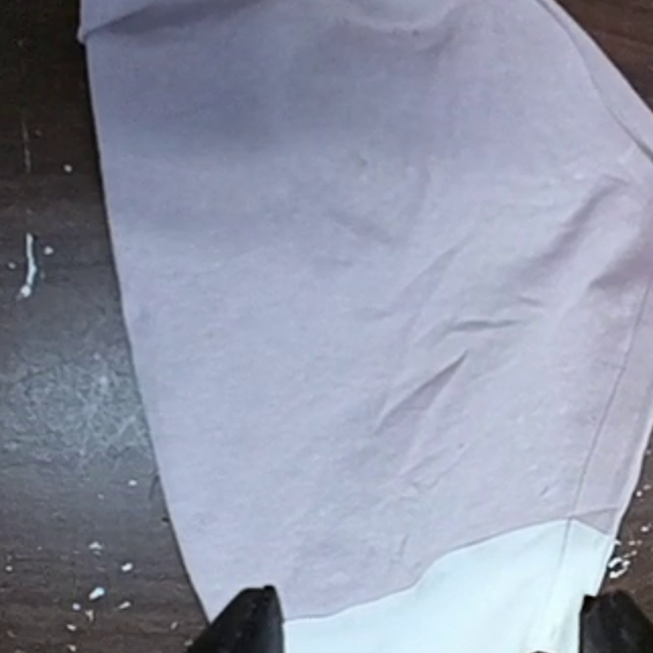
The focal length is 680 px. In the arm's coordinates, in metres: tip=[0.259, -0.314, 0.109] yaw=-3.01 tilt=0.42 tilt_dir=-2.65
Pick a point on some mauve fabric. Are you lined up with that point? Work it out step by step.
Mauve fabric: pixel (413, 241)
Going straight down, the gripper lands at: (293, 371)
Gap right in the image ≈ 0.035 m
Gap up in the image ≈ 0.033 m
Image right, in the arm's axes = (cos(yaw), sin(yaw)) = (cos(-3.01), sin(-3.01)) = (-0.991, -0.131)
Image up, in the arm's axes = (-sin(yaw), cos(yaw)) = (0.131, -0.991)
Move = gap right × image right + gap up × image up = 0.035 × (-0.991, -0.131) + 0.033 × (0.131, -0.991) = (-0.030, -0.037) m
Target = tip + move = (0.259, -0.314) + (-0.030, -0.037) = (0.229, -0.351) m
Length of the move = √((-0.030)² + (-0.037)²) = 0.048 m
Lined up (within 0.02 m)? 0.048 ≥ 0.02, so no
